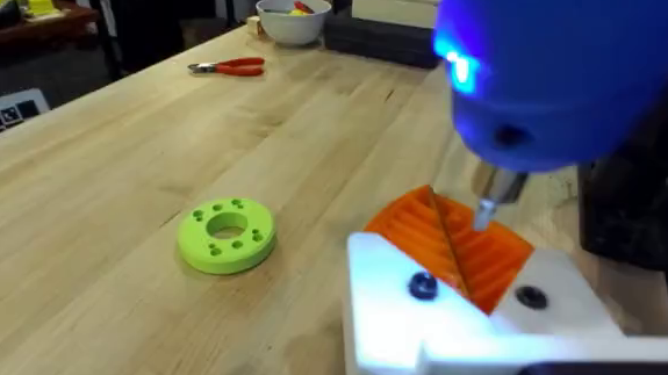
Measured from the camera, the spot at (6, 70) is 292.9cm away.
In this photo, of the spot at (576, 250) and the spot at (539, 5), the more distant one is the spot at (576, 250).
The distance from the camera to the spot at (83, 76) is 287.9cm.
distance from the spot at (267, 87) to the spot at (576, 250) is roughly 50.0cm
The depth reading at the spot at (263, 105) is 64.4cm.
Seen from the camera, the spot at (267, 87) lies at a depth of 69.7cm.
